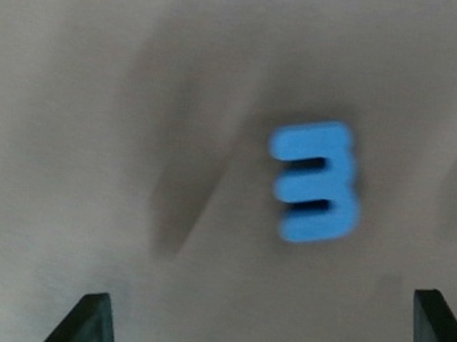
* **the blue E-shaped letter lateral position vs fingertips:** 1.6 centimetres to the right
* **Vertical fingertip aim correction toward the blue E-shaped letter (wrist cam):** Up
